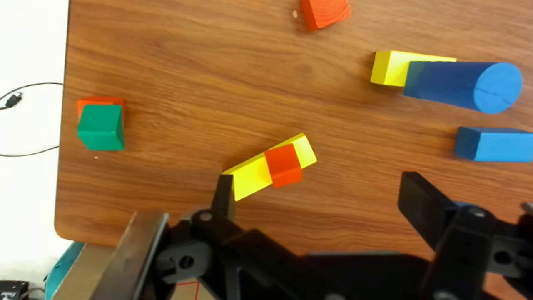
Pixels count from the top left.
Question: With the gripper opened to 6 cm, will the orange block at (282, 156) fit between the fingers? Reply YES or NO.
Answer: YES

Question: how far away is the orange block at (282, 156) from the camera in this shot
Report lengths in cm. No need to be exact.
Answer: 28

